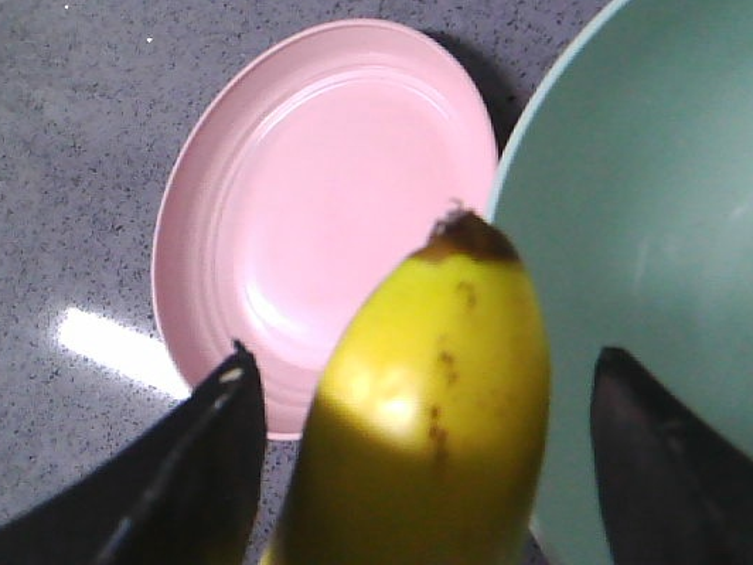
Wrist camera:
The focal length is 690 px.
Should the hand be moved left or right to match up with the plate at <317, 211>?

Left

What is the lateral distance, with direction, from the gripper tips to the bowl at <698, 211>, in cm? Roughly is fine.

9 centimetres to the right

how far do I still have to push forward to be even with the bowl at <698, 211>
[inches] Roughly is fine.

Roughly 5 inches

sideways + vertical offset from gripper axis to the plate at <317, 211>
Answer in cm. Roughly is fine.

5 centimetres to the left / 5 centimetres down

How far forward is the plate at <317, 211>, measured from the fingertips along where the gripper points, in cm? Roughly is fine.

Roughly 22 centimetres

